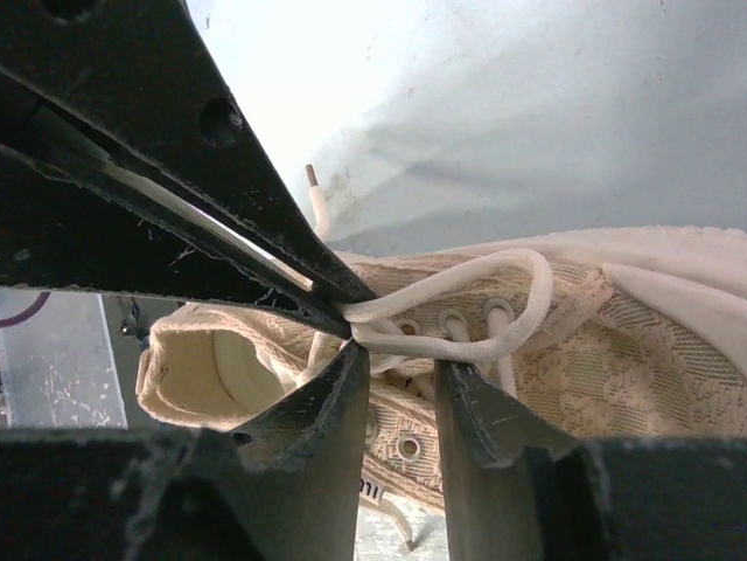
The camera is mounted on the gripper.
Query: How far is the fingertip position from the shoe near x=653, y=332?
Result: 6.8 cm
